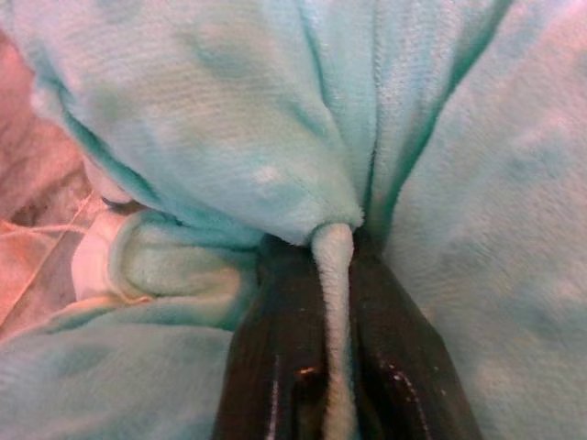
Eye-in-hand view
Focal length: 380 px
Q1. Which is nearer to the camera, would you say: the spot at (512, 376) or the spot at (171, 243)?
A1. The spot at (512, 376).

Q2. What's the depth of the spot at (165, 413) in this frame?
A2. 0.067 m.

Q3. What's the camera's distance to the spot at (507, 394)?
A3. 0.063 m.

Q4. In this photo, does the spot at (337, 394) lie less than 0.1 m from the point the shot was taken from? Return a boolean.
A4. True

